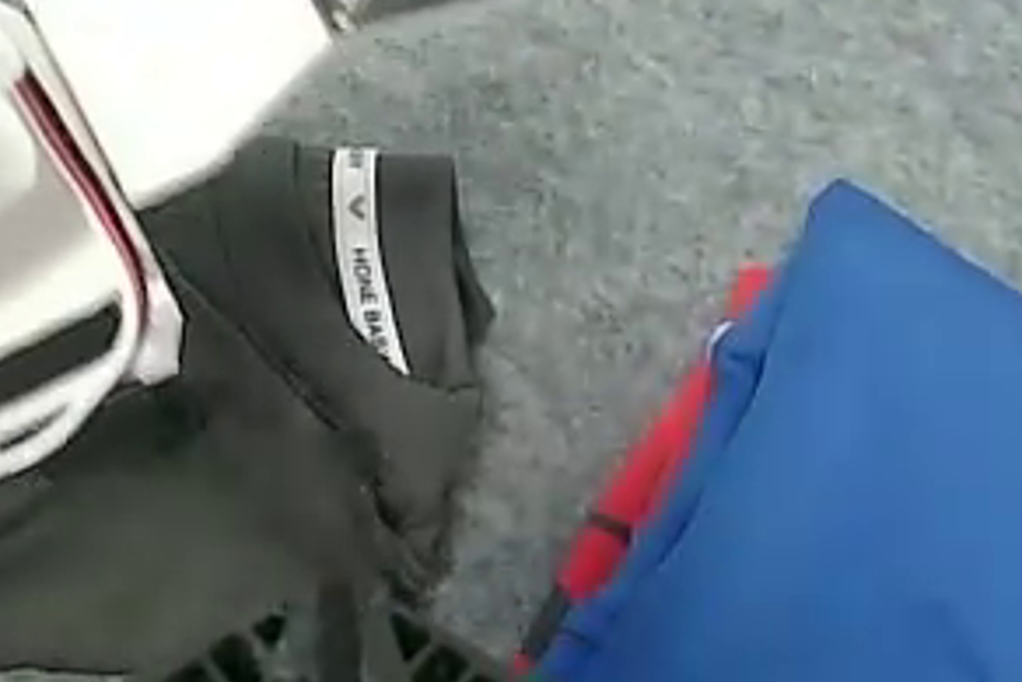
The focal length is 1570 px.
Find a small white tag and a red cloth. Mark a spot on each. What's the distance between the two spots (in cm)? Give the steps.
Small white tag: pixel (365, 285), depth: about 38.2 cm
Red cloth: pixel (628, 498), depth: about 37.1 cm
Gap in the image plane: about 8.1 cm
Depth gap = 38.2 - 37.1 = 1.1 cm
Distance = sqrt(gap in the image plane^2 + depth gap^2) = sqrt(8.1^2 + 1.1^2) = 8.2 cm
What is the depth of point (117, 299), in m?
0.209
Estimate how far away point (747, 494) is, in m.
0.337
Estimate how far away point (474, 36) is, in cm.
42.5
